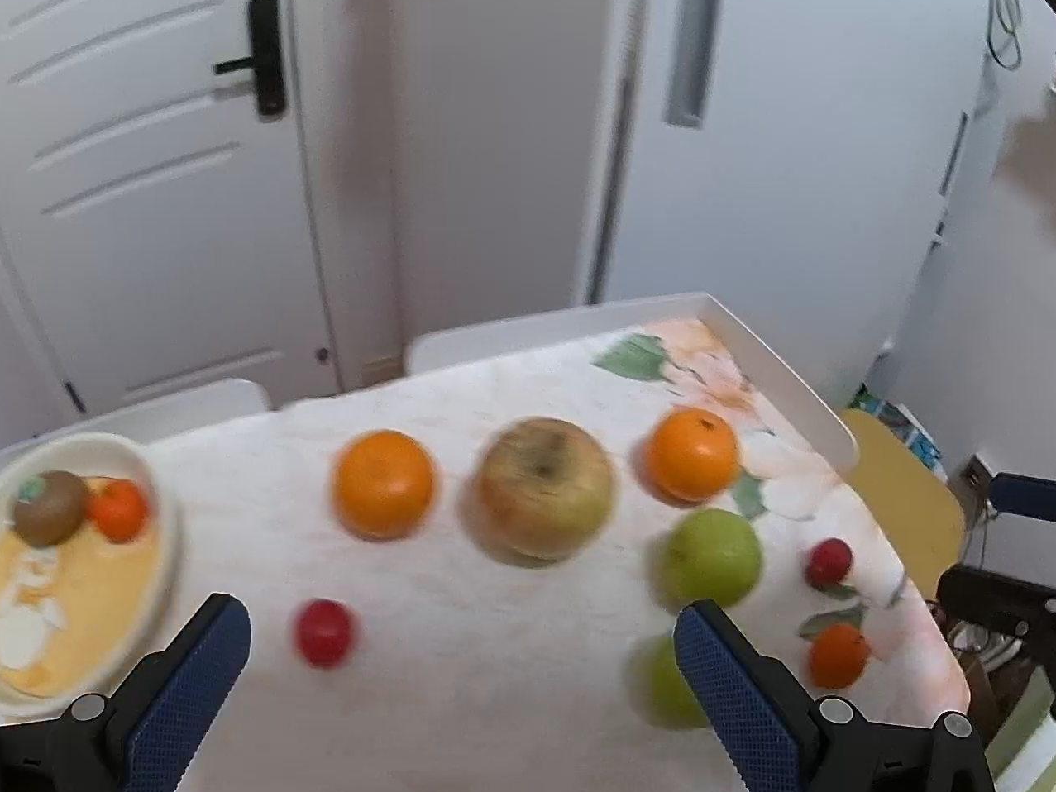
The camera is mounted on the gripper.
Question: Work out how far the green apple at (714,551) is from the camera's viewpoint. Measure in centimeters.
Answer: Approx. 22.1 centimeters.

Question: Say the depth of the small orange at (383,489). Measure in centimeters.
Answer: Approx. 25.4 centimeters.

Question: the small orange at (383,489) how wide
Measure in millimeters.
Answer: Approx. 54 millimeters.

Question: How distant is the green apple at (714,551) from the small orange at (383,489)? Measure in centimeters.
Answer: Approx. 16.7 centimeters.

